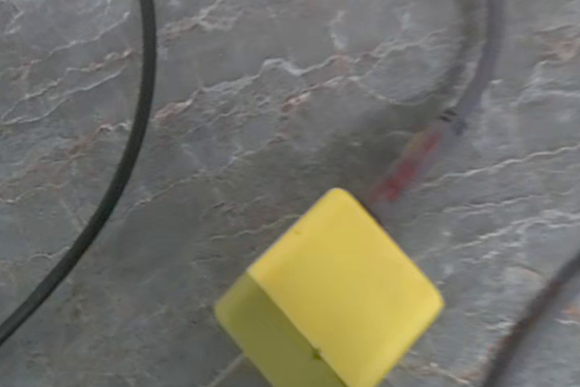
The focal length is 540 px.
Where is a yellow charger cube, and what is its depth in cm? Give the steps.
Location: (328, 314)
Edge pixels: (263, 377), (398, 247)
Size in the image = sqrt((398 - 263)**2 + (377 - 247)**2) = 187 px
Physical size ~ 4.4 cm
Depth = focal length * physical size / size in the image = 540 * 4.4 / 187 = 12.7 cm
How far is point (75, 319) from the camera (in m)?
0.15
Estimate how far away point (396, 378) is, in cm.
15.2
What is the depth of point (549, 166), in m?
0.16
